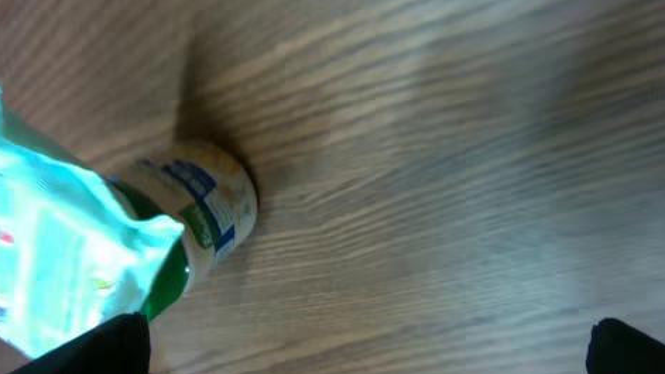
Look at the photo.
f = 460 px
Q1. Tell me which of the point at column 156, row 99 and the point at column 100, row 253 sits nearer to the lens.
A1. The point at column 100, row 253 is nearer the lens.

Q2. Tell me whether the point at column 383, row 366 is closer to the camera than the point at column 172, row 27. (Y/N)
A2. N

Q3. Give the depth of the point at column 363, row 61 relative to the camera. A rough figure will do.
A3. 20 centimetres.

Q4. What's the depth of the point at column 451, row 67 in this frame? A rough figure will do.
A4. Roughly 18 centimetres from the viewpoint.

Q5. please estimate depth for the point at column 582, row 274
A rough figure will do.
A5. Looks like 20 centimetres.

